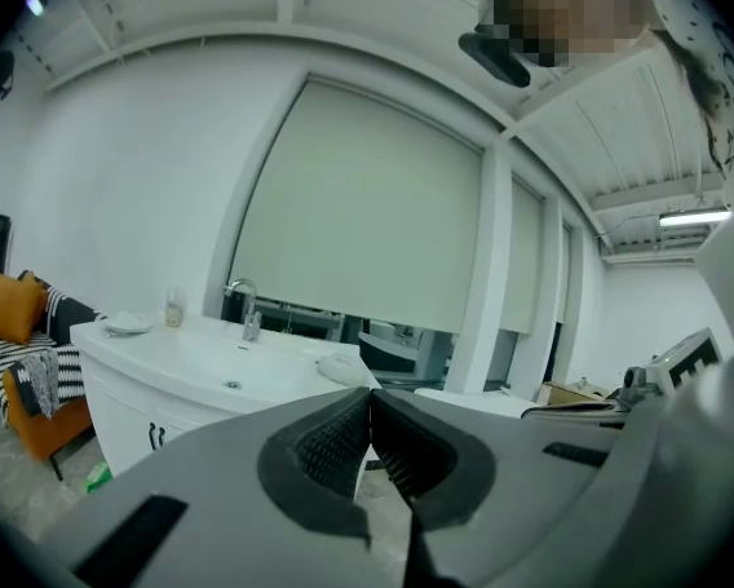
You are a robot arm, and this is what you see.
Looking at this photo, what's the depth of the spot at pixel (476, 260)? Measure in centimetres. 133.4
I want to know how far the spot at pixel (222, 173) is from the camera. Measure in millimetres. 725
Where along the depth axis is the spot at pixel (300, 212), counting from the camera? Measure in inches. 39.6
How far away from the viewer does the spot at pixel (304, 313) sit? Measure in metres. 1.603
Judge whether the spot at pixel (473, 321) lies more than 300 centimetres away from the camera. no
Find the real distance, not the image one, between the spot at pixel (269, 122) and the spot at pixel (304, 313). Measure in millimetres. 1375
